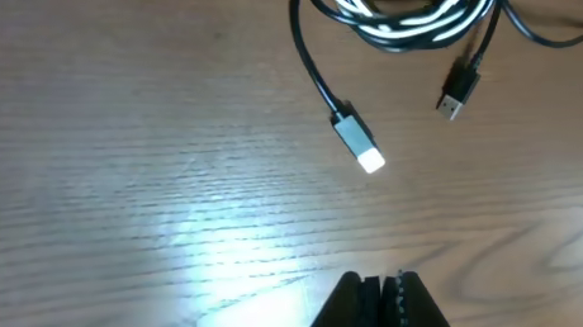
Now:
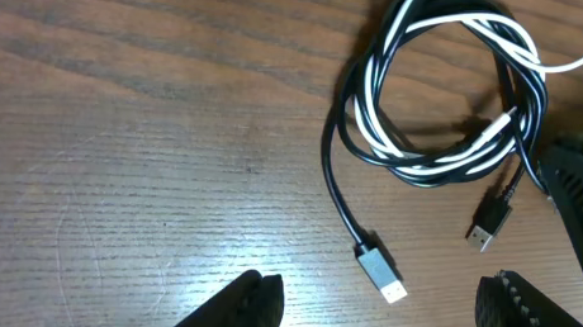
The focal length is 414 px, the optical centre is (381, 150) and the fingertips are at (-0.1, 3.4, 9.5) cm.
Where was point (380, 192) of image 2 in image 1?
[351, 60]
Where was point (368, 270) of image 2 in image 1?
[345, 138]
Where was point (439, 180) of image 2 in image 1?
[408, 45]
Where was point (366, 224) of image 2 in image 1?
[340, 95]
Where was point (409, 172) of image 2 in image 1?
[379, 35]
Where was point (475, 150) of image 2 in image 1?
[443, 13]
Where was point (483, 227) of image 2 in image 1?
[453, 95]
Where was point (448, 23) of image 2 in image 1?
out of view
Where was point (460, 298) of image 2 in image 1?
[435, 169]
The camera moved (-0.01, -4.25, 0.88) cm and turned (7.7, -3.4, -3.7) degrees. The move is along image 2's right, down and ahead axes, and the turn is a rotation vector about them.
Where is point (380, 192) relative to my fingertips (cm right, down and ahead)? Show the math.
Same point in image 1: (351, 60)
Lens distortion: small
Corrected for the turn = (351, 60) rotated by (-7.7, 3.4, 3.7) degrees = (380, 116)
Parallax in y = 116 - 192 = -76 px
Pixels from centre = 116 - 150 = -34 px
Depth = (focal length * move down - pixels from centre * move ahead) / parallax = (414 * (-4.25) - (-34) * 0.88) / (-76) = (-1759.5 - (-29.92)) / (-76) = -1729.58 / (-76) = 22.8 cm
Right of the camera = (x - centre x) * depth / focal length = (380 - 381) * 22.8 / 414 = -0.1 cm
Down from the camera = (y - centre y) * depth / focal length = (192 - 150) * 22.8 / 414 = 2.3 cm
From the fingertips = (right, down, depth) - fingertips = (-0.1, 2.3, 22.8) - (-0.1, 3.4, 9.5) = (0.0, -1.1, 13.3) cm
Would the fingertips close on that exact spot? no
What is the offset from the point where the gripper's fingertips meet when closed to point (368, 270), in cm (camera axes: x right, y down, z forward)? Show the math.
Same point in image 1: (345, 138)
Lens distortion: small
Corrected for the turn = (345, 138) rotated by (-7.7, 3.4, 3.7) degrees = (369, 192)
Parallax in y = 192 - 270 = -78 px
Pixels from centre = 192 - 150 = 42 px
Depth = (focal length * move down - pixels from centre * move ahead) / parallax = (414 * (-4.25) - 42 * 0.88) / (-78) = (-1759.5 - 36.96) / (-78) = -1796.46 / (-78) = 23.0 cm
Right of the camera = (x - centre x) * depth / focal length = (368 - 381) * 23.0 / 414 = -0.7 cm
Down from the camera = (y - centre y) * depth / focal length = (270 - 150) * 23.0 / 414 = 6.7 cm
From the fingertips = (right, down, depth) - fingertips = (-0.7, 6.7, 23.0) - (-0.1, 3.4, 9.5) = (-0.6, 3.3, 13.5) cm
Would the fingertips close on that exact spot? no
